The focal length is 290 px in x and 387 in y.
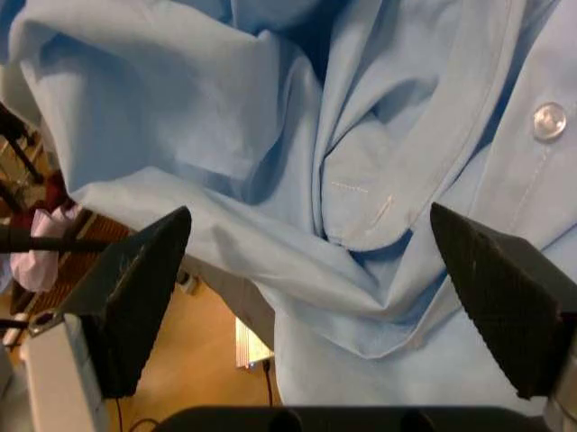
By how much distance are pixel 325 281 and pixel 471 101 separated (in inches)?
3.70

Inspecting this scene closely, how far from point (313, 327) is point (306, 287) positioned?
0.085ft

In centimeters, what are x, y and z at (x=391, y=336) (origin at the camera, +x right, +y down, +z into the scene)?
(5.3, 4.5, 14.7)

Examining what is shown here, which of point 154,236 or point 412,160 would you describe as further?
point 412,160

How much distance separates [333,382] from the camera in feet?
0.50

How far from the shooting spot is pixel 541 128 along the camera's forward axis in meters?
0.11

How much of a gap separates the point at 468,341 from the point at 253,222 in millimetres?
111

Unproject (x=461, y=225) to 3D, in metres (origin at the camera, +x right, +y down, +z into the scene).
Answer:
(0.061, 0.002, 0.102)

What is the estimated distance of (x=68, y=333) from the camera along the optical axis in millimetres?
68

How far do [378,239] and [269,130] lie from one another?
0.274 ft

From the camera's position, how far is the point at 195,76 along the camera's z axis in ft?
0.52

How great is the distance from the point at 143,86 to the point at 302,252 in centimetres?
11.3

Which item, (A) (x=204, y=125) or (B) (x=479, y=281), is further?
(A) (x=204, y=125)

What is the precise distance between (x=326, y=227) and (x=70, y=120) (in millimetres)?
141

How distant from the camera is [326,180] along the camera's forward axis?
16.9 centimetres

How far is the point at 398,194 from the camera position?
5.78 inches

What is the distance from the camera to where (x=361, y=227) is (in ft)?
0.50

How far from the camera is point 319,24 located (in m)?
0.18

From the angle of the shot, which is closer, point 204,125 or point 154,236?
point 154,236

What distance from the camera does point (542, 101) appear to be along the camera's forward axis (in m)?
0.11

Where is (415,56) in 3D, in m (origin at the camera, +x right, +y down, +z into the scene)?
(0.072, -0.067, 0.162)
